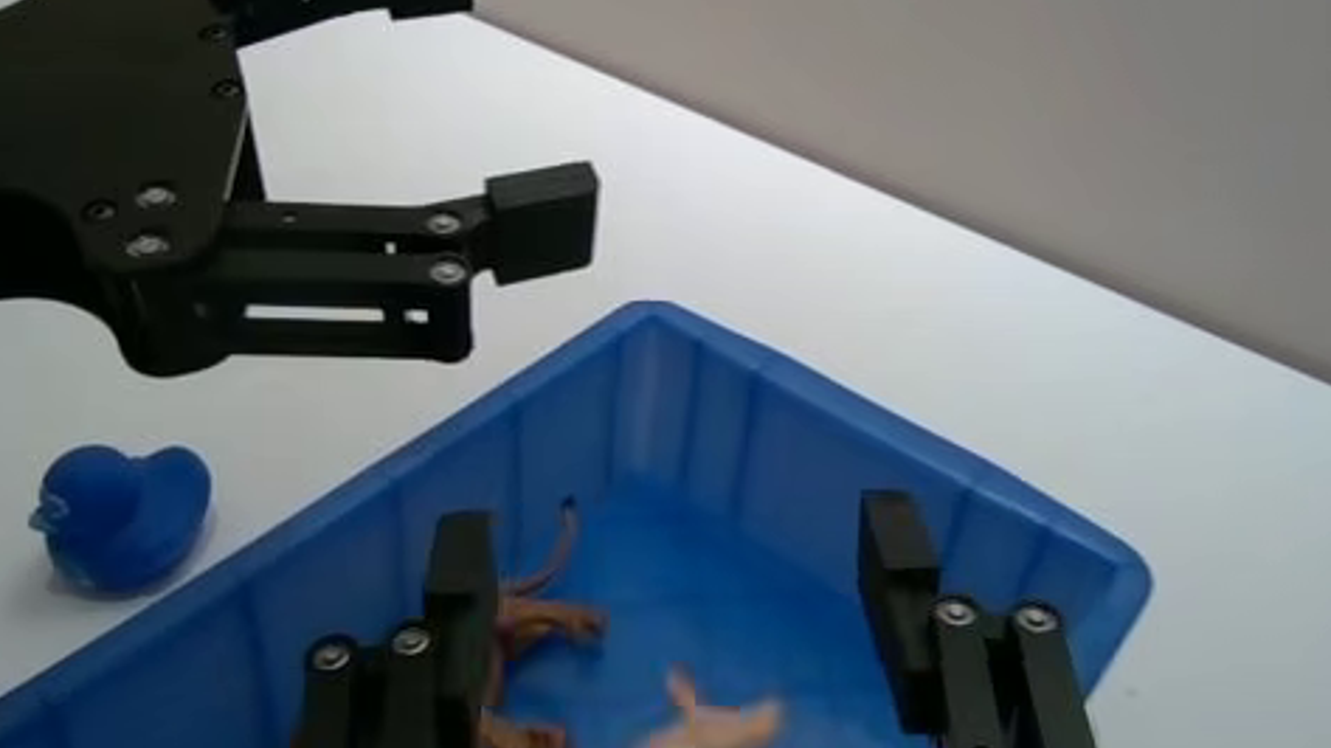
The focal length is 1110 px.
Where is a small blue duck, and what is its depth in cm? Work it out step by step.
Location: (122, 510)
Edges: (121, 451), (121, 597)
Size in the image = 597 - 451 = 146 px
Physical size ≈ 4.5 cm
Depth = focal length · physical size / size in the image = 1110 · 4.5 / 146 = 34.2 cm
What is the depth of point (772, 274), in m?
0.516
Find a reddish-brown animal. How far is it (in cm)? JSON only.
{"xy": [547, 620], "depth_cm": 32.5}
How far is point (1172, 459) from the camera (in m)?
0.432
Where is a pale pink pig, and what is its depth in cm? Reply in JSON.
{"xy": [707, 729], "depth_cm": 30.8}
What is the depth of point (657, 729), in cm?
31.6
